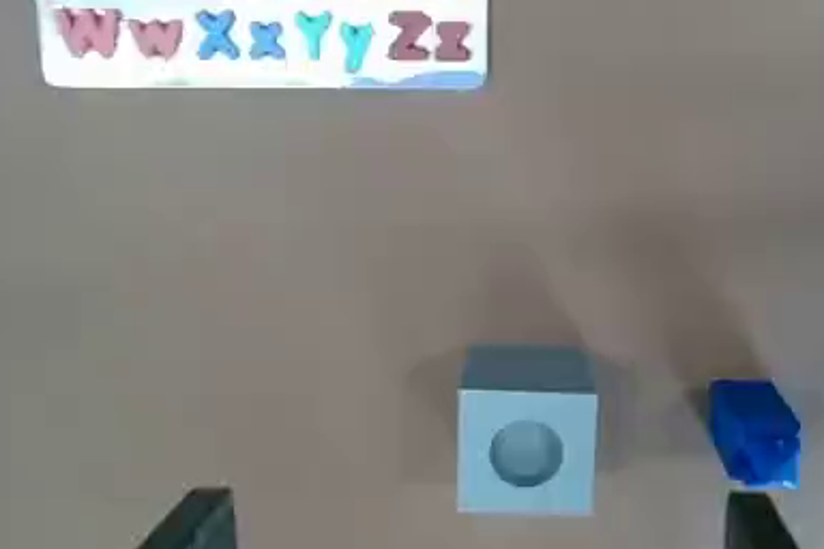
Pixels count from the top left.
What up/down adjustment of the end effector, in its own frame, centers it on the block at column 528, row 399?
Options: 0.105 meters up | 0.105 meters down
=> 0.105 meters down
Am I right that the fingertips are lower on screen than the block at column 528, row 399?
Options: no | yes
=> yes
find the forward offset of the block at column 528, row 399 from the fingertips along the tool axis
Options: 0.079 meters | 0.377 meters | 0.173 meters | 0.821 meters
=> 0.377 meters
